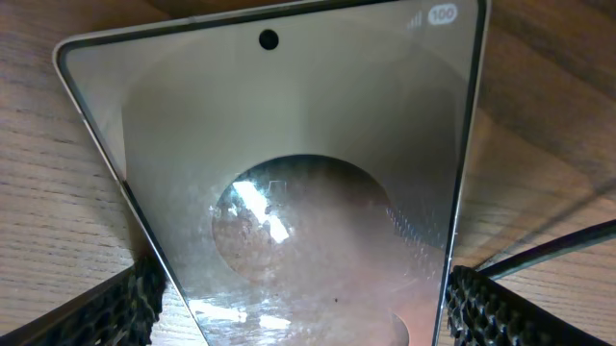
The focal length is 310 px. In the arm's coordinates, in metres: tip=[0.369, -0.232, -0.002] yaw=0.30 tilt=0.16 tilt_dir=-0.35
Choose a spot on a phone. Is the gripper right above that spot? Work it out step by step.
Phone: at (276, 114)
Spot straight below the gripper: (307, 283)
Error right in the picture ≈ -0.007 m
Error up in the picture ≈ 0.056 m
Picture right, in the arm's axes = (cos(yaw), sin(yaw)) = (cos(0.30), sin(0.30)) = (0.955, 0.296)
Picture up, in the arm's axes = (-sin(yaw), cos(yaw)) = (-0.296, 0.955)
Move = error right × picture right + error up × picture up = -0.007 × (0.955, 0.296) + 0.056 × (-0.296, 0.955) = (-0.023, 0.051) m
Goal = tip + move = (0.369, -0.232) + (-0.023, 0.051) = (0.346, -0.181) m
Length of the move = √((-0.023)² + 0.051²) = 0.056 m
Lined up (within 0.02 m)? 0.056 ≥ 0.02, so no
